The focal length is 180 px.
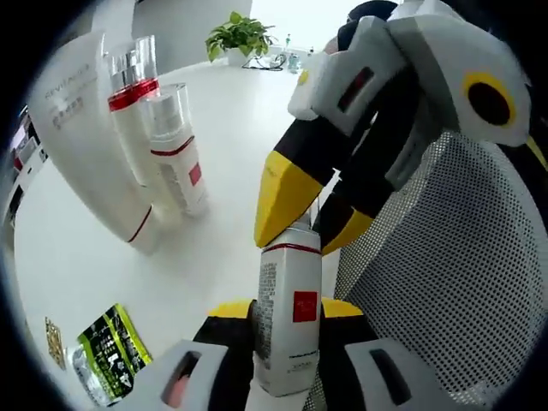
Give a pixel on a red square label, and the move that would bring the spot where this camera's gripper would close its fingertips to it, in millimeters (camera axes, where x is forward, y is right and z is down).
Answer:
(305, 307), offset (-46, 13, -7)

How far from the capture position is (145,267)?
12.7cm

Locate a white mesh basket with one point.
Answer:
(445, 283)

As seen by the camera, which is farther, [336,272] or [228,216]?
[228,216]

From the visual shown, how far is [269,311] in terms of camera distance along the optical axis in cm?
7.8

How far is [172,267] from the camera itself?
0.437 feet

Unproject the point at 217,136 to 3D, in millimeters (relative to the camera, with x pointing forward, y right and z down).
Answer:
(252, -103, -125)

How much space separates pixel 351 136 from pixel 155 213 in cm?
16.3

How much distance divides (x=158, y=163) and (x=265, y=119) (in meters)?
0.249

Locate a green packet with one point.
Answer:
(107, 355)

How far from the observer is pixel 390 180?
86 mm

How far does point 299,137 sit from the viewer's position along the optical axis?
62mm

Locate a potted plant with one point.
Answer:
[240,34]

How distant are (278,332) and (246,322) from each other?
0.64 inches

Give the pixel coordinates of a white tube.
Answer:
(81, 145)

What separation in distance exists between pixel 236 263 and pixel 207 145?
18.2 centimetres

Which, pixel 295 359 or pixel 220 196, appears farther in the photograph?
pixel 220 196

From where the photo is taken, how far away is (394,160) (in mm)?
82

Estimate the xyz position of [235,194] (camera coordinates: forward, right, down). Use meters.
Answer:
(0.187, -0.050, -0.023)

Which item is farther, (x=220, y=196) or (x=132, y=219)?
(x=220, y=196)

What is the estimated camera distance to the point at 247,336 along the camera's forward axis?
6.5cm

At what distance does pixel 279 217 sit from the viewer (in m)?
0.078
